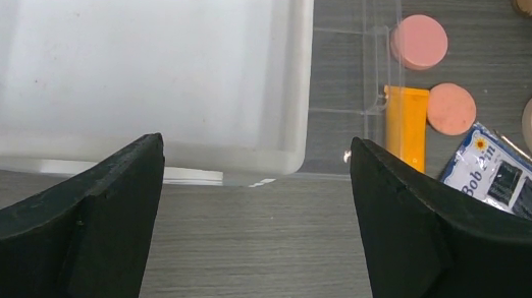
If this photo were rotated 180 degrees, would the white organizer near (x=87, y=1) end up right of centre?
yes
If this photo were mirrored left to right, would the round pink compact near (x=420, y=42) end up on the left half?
yes
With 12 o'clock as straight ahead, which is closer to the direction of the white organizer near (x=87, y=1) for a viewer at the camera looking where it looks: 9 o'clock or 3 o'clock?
9 o'clock
